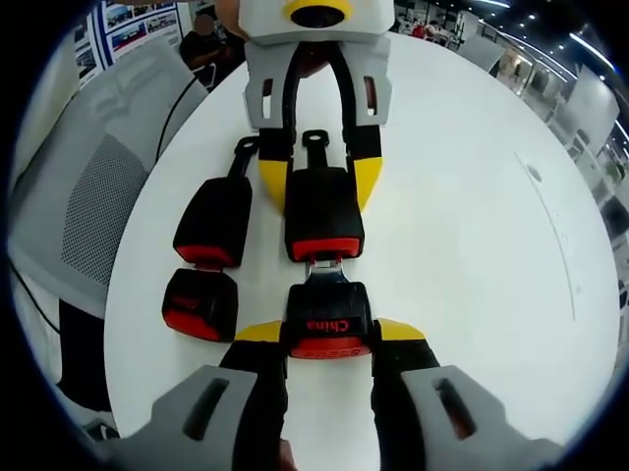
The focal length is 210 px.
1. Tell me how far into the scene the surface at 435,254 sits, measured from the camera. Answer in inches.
The surface at 435,254 sits about 6.2 inches away.
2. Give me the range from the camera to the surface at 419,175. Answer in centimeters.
It's 19.3 centimeters away.
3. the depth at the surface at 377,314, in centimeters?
Its depth is about 13.5 centimeters.
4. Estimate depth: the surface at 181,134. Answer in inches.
Close to 9.7 inches.
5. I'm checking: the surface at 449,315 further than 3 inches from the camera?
yes
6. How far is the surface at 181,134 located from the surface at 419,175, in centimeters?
Just about 34.0 centimeters.
